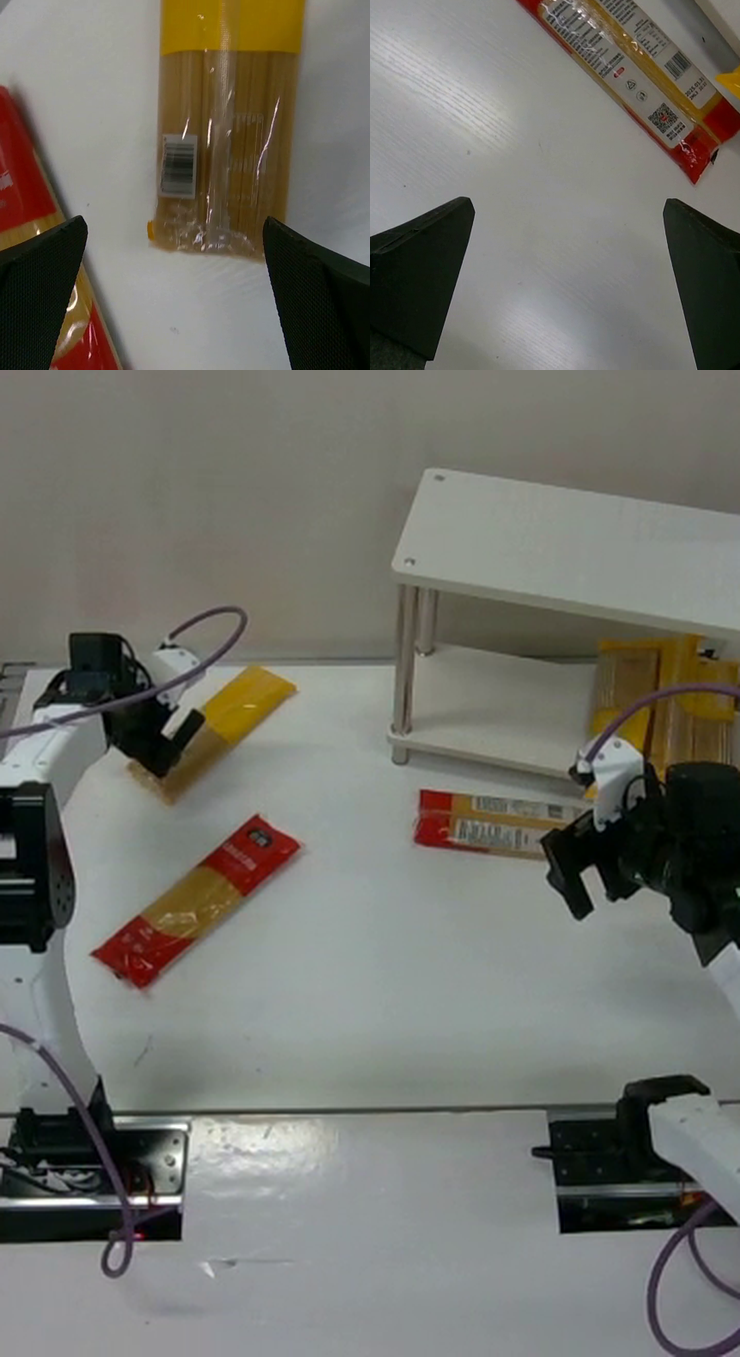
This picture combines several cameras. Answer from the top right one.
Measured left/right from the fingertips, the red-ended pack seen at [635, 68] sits 60 millimeters right.
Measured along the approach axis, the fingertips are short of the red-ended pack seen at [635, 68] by 208 millimeters.
